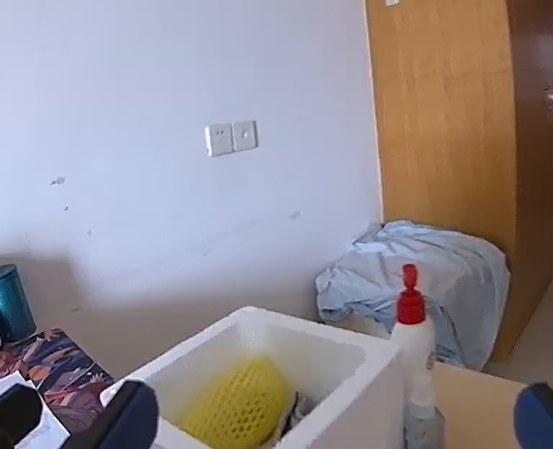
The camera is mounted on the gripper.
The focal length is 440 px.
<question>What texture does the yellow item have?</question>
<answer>It has a net-like texture with many small openings.</answer>
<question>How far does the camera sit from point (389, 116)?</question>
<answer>1713 mm</answer>
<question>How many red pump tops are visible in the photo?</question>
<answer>One</answer>
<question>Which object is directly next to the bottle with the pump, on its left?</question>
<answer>The white foam box</answer>
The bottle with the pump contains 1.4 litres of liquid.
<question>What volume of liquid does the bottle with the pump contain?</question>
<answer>The bottle with the pump contains 1.4 litres of liquid.</answer>
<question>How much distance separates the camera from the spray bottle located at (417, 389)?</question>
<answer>333 mm</answer>
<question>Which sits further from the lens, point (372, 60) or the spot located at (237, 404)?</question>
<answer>Point (372, 60)</answer>
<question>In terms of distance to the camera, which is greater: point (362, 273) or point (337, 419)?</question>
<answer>Point (362, 273)</answer>
